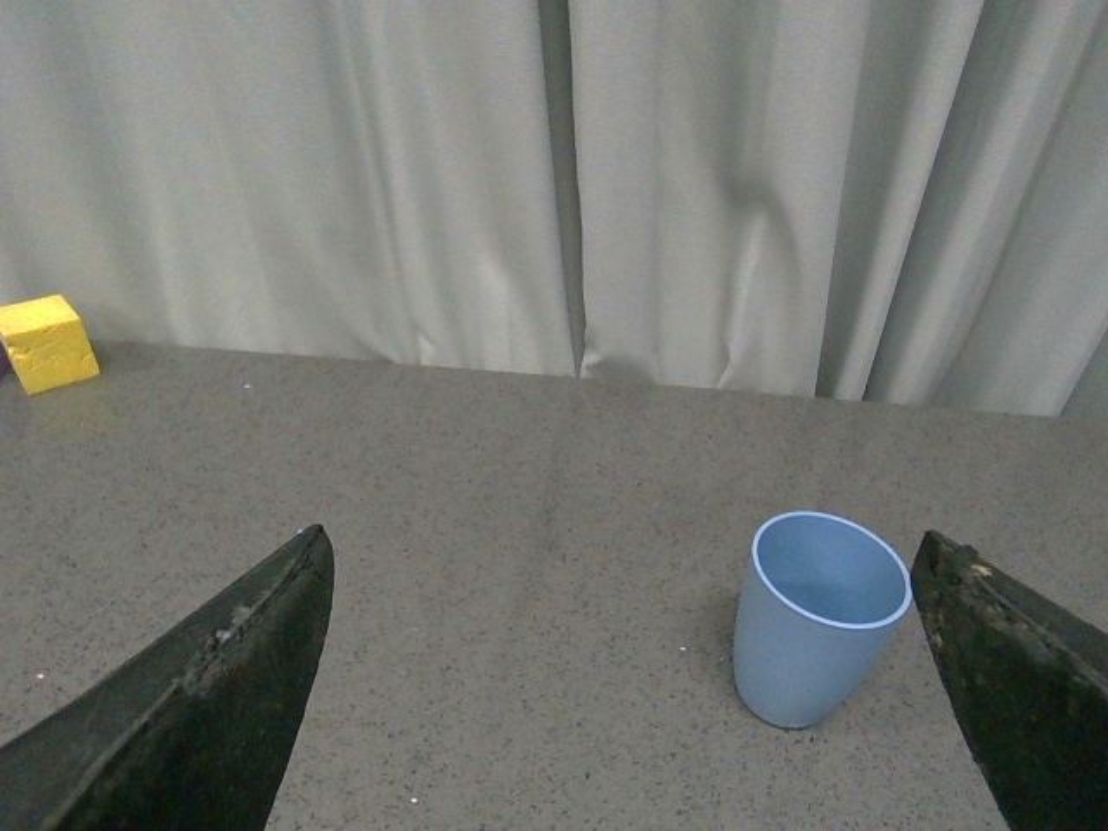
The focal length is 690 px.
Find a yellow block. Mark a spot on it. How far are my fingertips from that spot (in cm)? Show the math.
Where the fingertips would meet: at (613, 571), depth ≈ 10.2 cm
Yellow block: at (47, 341), depth ≈ 59.8 cm
Forward = object depth - fingertip depth = 59.8 - 10.2 = 49.6 cm
Right of the fingertips ≈ -45.1 cm
Down from the fingertips ≈ -9.4 cm
Total distance = √(forward² + right² + down²) = √(49.6² + (-45.1)² + (-9.4)²) = 67.7 cm
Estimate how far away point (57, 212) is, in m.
0.610
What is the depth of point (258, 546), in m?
0.471
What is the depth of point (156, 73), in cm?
54.1
